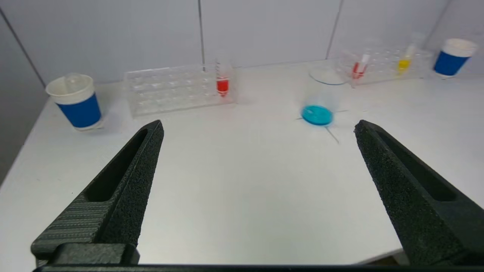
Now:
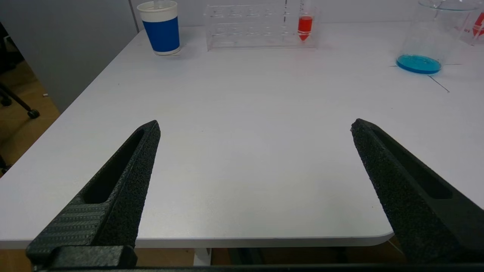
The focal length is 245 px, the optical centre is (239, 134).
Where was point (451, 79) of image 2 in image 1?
[340, 128]
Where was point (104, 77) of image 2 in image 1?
[19, 173]
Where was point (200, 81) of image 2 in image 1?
hidden
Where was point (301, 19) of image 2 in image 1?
[218, 81]
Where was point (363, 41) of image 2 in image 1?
[274, 91]
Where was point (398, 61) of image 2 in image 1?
[302, 113]
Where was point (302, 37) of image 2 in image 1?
[222, 96]
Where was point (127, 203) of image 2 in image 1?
on the gripper
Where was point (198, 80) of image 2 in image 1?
hidden
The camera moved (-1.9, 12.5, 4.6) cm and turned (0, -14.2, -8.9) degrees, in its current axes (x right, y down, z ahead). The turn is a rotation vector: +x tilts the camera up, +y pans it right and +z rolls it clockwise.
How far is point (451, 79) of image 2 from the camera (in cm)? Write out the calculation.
Match in image 1: (340, 128)
Lens distortion: small
Without the rotation = (340, 128) rotated by (0, 14.2, 8.9) degrees = (420, 150)
Parallax in y = 150 - 79 = 71 px
Pixels from centre = 150 - 134 = 16 px
Depth = (focal length · move down - pixels from centre · move ahead) / parallax = (245 · 12.5 - 16 · 4.6) / 71 = (3062.5 - 73.6) / 71 = 2988.9 / 71 = 42.1 cm
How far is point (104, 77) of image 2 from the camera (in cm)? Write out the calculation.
Match in image 1: (19, 173)
Lens distortion: small
Without the rotation = (19, 173) rotated by (0, 14.2, 8.9) degrees = (107, 142)
Parallax in y = 142 - 77 = 65 px
Pixels from centre = 142 - 134 = 8 px
Depth = (focal length · move down - pixels from centre · move ahead) / parallax = (245 · 12.5 - 8 · 4.6) / 65 = (3062.5 - 36.8) / 65 = 3025.7 / 65 = 46.5 cm
